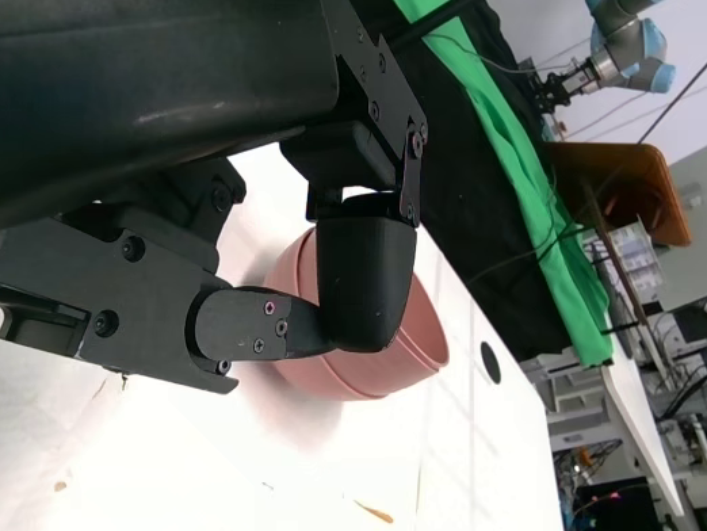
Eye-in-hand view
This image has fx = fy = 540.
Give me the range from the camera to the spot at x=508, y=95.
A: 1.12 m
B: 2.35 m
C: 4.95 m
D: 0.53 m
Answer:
A: 1.12 m
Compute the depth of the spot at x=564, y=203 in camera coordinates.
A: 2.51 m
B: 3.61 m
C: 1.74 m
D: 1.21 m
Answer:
D: 1.21 m
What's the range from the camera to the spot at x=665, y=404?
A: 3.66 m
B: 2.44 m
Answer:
B: 2.44 m
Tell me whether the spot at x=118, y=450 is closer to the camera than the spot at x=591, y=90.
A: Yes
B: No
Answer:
A: Yes
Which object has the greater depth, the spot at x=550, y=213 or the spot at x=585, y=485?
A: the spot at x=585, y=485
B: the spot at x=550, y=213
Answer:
A: the spot at x=585, y=485
